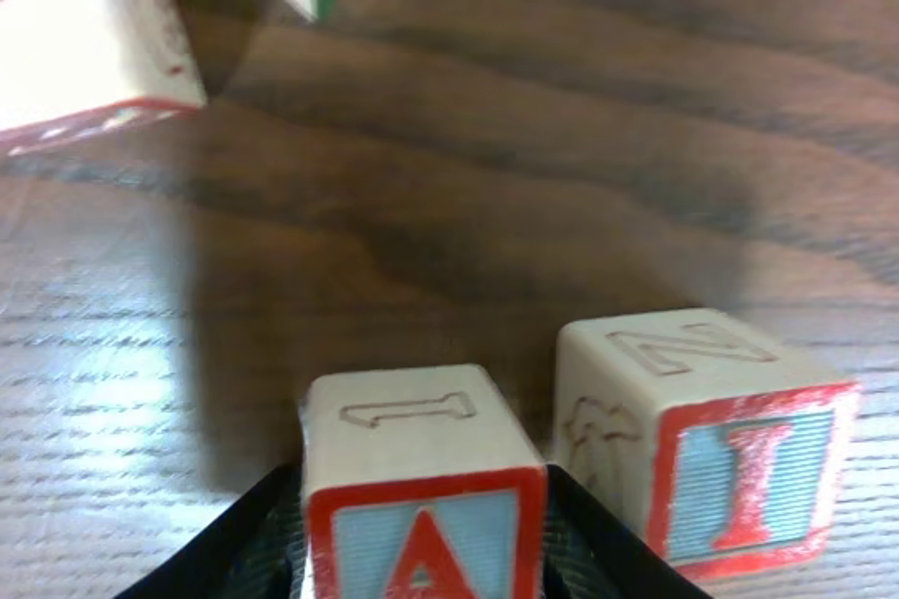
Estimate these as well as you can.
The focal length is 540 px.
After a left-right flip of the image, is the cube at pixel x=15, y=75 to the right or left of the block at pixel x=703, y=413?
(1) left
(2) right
(2)
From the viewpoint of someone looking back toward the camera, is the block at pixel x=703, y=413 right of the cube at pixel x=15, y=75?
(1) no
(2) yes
(1)
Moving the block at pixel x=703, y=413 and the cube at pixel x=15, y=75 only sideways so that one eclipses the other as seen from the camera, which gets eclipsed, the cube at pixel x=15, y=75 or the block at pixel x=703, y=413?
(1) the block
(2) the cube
(1)
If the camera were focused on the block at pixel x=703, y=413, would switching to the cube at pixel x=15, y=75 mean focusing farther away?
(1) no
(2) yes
(1)
